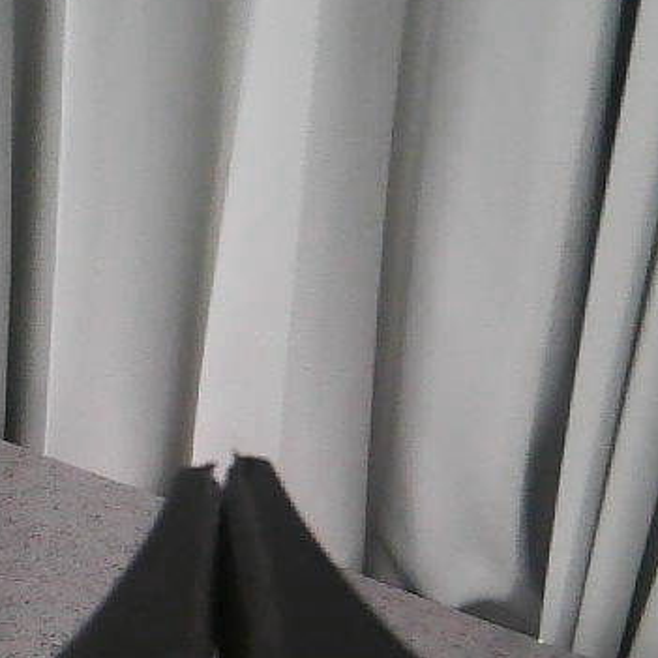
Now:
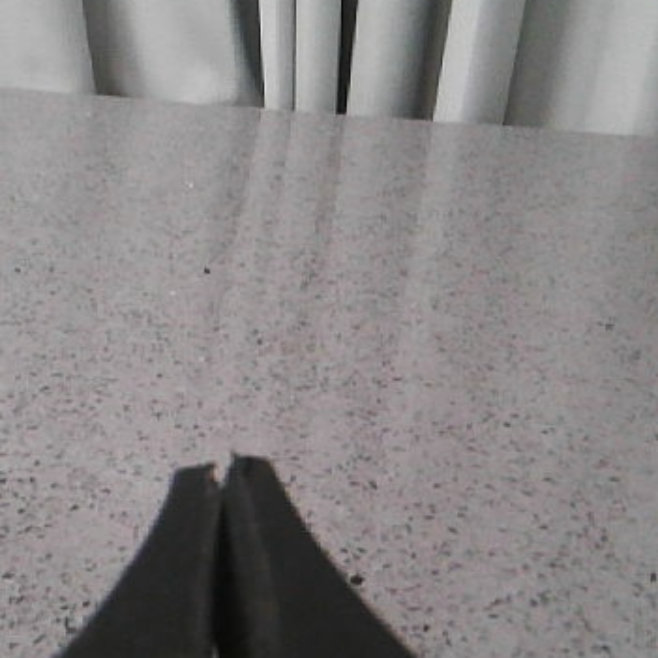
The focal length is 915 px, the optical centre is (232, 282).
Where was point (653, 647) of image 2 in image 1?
out of view
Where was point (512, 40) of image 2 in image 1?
out of view
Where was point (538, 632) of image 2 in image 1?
out of view
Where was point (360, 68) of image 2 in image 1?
out of view
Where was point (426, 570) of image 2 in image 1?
out of view
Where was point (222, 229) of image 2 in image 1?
out of view
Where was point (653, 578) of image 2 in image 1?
out of view
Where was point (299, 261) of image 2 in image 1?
out of view
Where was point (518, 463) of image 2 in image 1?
out of view
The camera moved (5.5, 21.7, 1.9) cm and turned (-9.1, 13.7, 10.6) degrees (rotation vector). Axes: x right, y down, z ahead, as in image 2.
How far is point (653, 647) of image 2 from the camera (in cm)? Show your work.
Same point in image 1: out of view, so can't triangulate
Depth by eye: about 21.1 cm
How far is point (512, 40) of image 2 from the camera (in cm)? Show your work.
Same point in image 1: out of view, so can't triangulate
Depth by eye: about 60.5 cm
